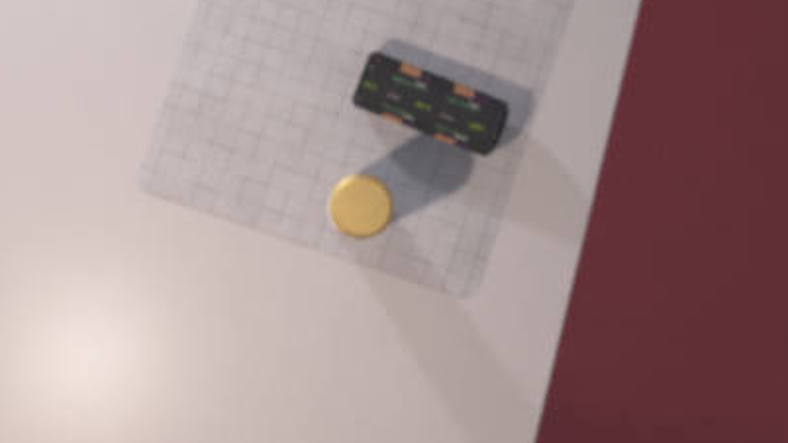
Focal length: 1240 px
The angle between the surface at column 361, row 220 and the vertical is 90°.
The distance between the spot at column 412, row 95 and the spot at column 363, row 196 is 13 cm.
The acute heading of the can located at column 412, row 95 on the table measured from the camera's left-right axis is 21°.
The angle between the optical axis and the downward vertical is 4°.
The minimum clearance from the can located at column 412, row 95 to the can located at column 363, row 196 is 6 cm.
